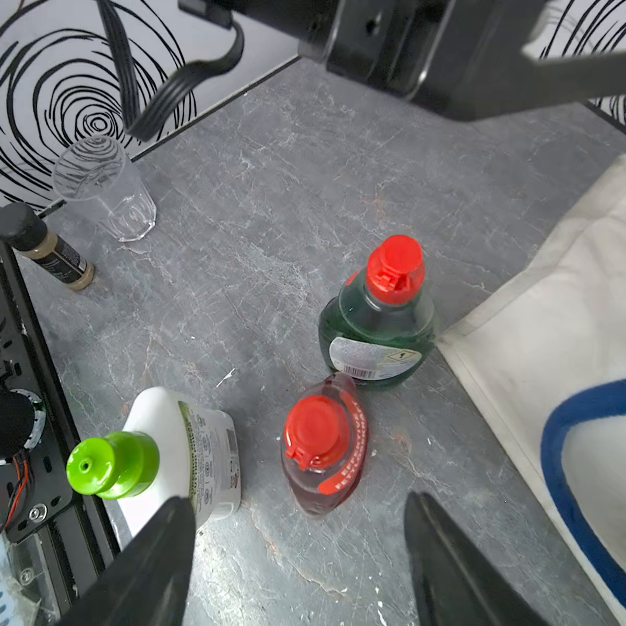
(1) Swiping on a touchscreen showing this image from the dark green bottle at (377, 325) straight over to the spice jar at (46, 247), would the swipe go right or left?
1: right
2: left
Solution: 2
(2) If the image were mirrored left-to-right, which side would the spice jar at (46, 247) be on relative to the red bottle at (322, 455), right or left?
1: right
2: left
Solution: 1
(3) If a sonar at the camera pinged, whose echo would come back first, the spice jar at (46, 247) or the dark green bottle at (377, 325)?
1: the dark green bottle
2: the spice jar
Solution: 1
